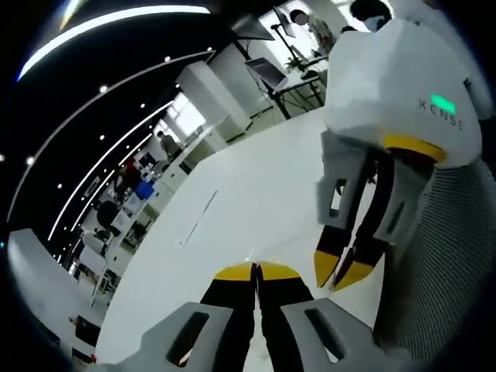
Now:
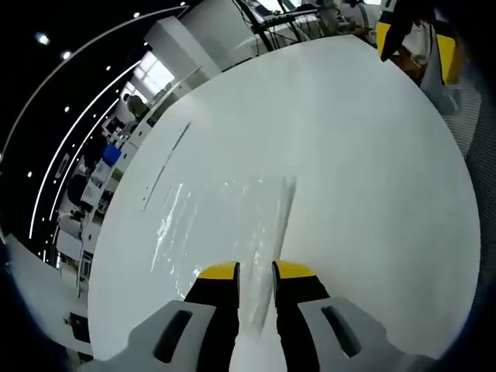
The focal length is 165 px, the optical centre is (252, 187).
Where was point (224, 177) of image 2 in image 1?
[232, 241]
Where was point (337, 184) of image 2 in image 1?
[278, 254]
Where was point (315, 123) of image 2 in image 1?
[281, 217]
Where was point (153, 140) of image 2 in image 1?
[187, 190]
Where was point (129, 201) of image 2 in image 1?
[166, 239]
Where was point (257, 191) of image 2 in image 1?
[246, 251]
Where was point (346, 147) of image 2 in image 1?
[289, 234]
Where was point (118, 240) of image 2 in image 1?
[155, 266]
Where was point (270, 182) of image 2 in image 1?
[252, 248]
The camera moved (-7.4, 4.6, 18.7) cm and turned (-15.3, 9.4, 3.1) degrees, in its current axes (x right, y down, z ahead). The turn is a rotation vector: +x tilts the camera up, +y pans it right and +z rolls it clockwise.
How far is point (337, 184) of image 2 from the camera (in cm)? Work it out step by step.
Same point in image 1: (278, 254)
Lens distortion: too large to triangulate
Estimated depth ~ 13.7 cm
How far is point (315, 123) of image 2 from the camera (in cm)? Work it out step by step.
Same point in image 1: (281, 217)
Lens distortion: too large to triangulate
Estimated depth ~ 18.4 cm
